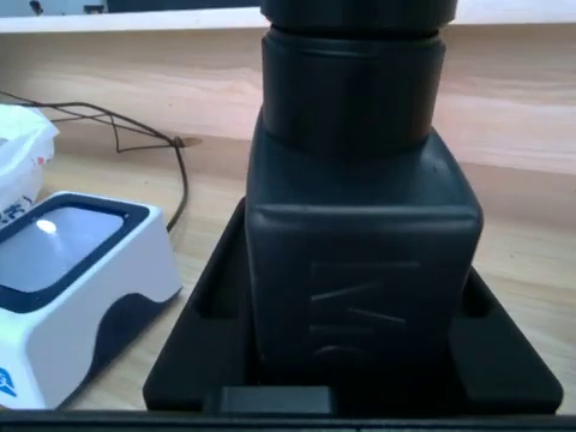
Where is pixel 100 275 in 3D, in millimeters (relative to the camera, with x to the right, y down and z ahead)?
(-100, 32, 213)

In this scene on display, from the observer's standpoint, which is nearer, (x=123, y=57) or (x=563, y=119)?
(x=563, y=119)

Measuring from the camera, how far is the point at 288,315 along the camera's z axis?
68mm

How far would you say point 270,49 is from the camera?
68 mm

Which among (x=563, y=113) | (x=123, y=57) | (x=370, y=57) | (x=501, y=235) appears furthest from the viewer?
(x=123, y=57)

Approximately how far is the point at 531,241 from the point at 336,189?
0.322 metres

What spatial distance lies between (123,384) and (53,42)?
2.143ft

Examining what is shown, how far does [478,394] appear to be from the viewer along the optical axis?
0.065 meters

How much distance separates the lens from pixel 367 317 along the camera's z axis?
0.068 metres

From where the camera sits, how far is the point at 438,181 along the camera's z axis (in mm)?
65

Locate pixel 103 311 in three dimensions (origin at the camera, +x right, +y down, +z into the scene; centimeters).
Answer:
(-10.0, 5.3, 21.9)

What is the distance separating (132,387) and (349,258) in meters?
0.205

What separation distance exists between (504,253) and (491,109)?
0.649 feet

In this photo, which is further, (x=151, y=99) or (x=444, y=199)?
(x=151, y=99)

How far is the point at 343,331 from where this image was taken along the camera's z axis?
0.229ft

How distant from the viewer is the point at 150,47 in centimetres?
59.1

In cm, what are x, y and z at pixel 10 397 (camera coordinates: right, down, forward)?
(-13.5, 8.9, 19.6)

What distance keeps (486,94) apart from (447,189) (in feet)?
1.399

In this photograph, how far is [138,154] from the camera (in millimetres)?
566

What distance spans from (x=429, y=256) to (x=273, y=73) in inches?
1.61

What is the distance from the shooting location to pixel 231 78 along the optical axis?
559 mm

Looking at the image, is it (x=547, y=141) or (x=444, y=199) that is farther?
(x=547, y=141)

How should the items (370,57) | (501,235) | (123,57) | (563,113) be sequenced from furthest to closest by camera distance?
(123,57)
(563,113)
(501,235)
(370,57)
